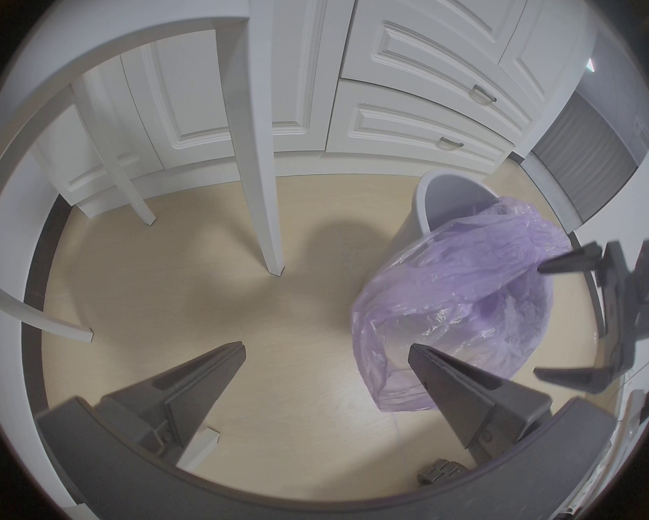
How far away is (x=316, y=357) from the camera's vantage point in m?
0.294

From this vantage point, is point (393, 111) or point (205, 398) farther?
point (393, 111)

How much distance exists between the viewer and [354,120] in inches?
13.84

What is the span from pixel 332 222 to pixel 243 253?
213 mm

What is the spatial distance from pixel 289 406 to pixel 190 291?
10.95 inches

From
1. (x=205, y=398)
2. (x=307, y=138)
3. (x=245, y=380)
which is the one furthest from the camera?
(x=307, y=138)

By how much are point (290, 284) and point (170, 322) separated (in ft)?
0.820

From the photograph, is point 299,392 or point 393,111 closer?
point 299,392

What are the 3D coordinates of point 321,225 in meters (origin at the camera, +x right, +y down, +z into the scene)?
(-0.007, -0.080, 0.419)

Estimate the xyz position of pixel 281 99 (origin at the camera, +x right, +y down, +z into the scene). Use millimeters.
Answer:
(-85, -313, 278)

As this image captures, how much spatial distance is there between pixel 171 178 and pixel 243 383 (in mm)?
500

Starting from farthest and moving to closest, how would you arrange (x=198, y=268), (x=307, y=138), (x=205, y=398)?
(x=307, y=138) > (x=198, y=268) > (x=205, y=398)

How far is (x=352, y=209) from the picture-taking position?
1.498 ft

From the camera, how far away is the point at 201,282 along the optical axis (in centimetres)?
31.6

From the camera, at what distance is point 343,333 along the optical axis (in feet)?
1.046

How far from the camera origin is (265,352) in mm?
285

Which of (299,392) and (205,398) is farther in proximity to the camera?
(299,392)

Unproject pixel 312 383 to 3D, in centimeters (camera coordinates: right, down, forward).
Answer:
(-2.1, 20.9, 27.3)

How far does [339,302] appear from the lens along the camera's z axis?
344 mm

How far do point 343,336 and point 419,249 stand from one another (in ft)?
0.797

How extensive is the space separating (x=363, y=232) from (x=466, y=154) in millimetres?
519

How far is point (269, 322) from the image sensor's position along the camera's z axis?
0.308 meters

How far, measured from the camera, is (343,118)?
0.344 m
